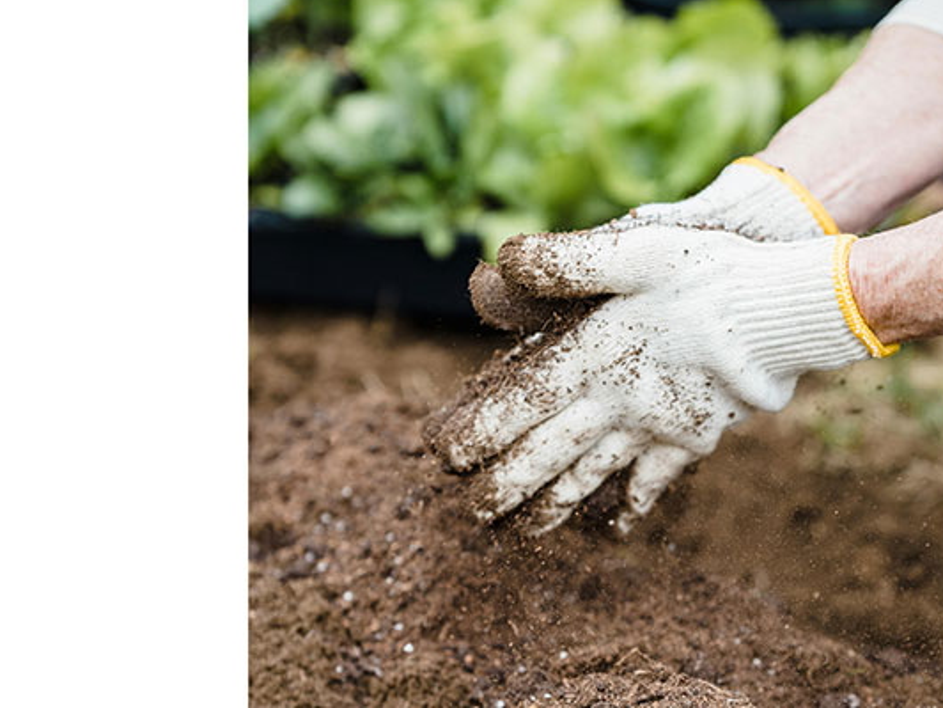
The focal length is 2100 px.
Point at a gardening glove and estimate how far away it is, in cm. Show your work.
Pixel: (646, 361)
Edges: (444, 456), (848, 254)
Span in pixels = sqrt((848 - 444)**2 + (456 - 254)**2) = 452 px
True span ~ 21.2 cm
Distance = focal length * true span / span in pixels = 2100 * 21.2 / 452 = 98.5 cm
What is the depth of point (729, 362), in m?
0.98
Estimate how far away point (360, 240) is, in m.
1.55
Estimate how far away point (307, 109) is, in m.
1.58
